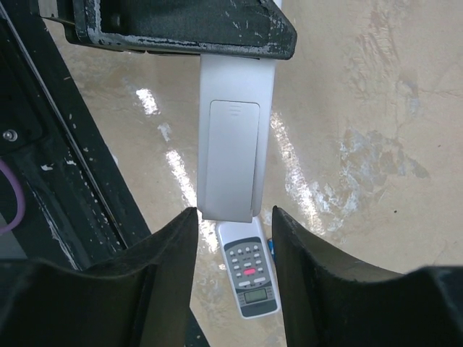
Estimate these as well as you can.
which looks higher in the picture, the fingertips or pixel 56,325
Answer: The fingertips.
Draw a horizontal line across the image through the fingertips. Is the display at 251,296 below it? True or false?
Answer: True.
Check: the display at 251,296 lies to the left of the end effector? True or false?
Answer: False.
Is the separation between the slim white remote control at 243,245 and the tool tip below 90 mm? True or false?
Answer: False.
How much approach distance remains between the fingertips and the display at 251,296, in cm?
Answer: Approx. 2.9 cm.
